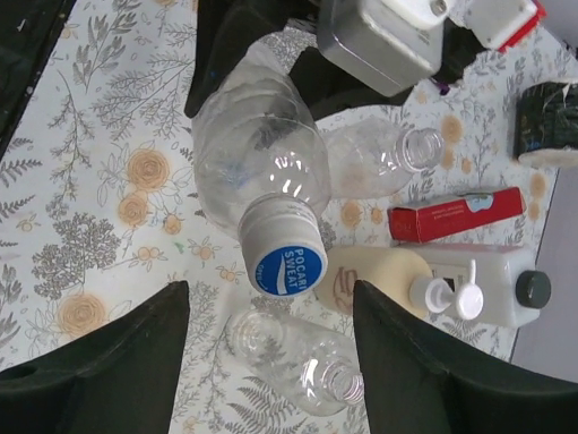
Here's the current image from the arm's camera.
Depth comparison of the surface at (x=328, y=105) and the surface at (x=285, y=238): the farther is the surface at (x=328, y=105).
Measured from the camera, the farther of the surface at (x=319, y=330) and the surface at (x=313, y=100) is the surface at (x=319, y=330).
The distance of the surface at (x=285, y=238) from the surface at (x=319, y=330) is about 24.5 centimeters.
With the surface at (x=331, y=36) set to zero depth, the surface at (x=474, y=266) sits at 20.8 centimeters.
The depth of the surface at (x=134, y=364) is 8.9 centimeters.
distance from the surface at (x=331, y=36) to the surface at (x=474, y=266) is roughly 26.8 centimeters
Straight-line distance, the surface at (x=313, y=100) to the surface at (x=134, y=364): 21.0 centimeters.
